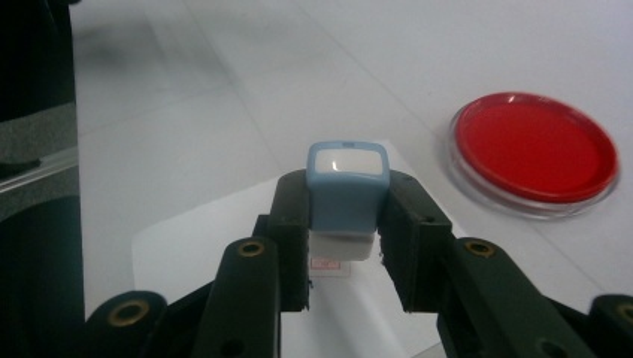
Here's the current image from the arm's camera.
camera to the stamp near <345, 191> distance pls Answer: around 0.090 m
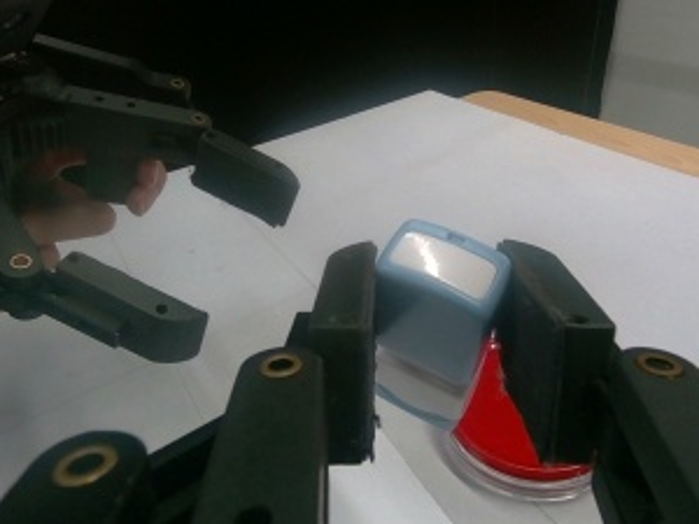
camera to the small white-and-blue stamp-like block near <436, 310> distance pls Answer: around 0.090 m
